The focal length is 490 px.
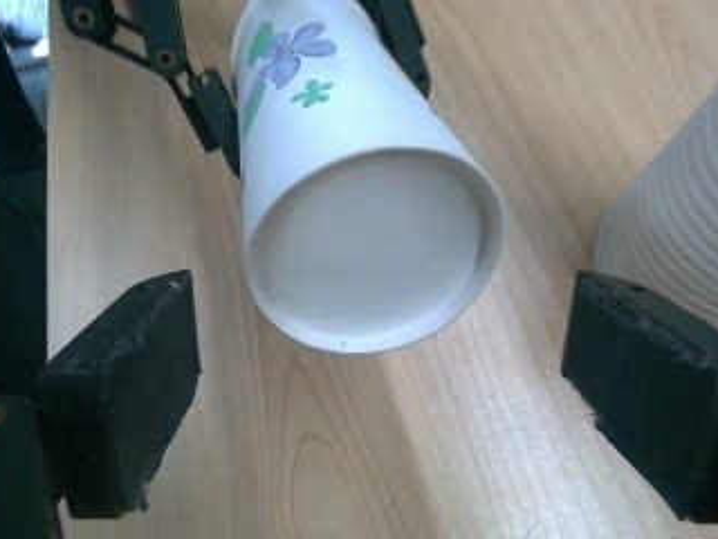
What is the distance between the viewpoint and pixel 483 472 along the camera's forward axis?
177 mm

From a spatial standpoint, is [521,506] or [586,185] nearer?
[521,506]

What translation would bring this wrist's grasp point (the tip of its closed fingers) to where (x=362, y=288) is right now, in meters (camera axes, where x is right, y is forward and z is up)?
(-0.003, -0.001, 0.002)

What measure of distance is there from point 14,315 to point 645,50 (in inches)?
14.47

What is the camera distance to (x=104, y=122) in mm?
247

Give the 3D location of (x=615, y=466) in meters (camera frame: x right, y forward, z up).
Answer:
(0.092, 0.178, -0.070)

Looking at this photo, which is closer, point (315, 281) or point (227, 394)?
point (315, 281)

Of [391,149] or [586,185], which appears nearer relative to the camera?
[391,149]

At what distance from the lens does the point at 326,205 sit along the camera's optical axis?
98 millimetres

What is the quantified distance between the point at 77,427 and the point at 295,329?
0.05 meters

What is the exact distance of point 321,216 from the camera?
0.10 m

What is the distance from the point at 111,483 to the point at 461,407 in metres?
0.14

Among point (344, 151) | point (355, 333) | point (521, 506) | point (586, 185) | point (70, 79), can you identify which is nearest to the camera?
point (344, 151)

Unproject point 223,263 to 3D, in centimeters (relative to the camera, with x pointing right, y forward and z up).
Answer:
(-6.0, 21.2, 0.2)

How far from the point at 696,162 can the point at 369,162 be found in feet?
0.37

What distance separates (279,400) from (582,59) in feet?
0.75

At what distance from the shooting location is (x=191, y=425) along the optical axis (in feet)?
0.61

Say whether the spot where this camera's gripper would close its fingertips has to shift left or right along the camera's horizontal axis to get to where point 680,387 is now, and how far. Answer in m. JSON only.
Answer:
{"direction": "right", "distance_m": 0.042}

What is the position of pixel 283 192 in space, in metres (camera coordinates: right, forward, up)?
(-0.014, 0.092, 0.015)

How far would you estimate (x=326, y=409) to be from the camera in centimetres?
18.7

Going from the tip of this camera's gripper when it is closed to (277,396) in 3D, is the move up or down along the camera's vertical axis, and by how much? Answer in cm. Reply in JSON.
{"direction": "down", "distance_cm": 4.3}

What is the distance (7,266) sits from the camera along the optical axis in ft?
0.91

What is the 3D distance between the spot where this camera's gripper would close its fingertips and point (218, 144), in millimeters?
74

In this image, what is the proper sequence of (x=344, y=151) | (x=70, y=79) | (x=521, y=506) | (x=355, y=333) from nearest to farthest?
(x=344, y=151), (x=355, y=333), (x=521, y=506), (x=70, y=79)

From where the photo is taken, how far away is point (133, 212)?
22.5 centimetres

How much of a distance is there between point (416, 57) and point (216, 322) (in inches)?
5.01

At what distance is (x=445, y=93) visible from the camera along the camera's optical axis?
250 mm
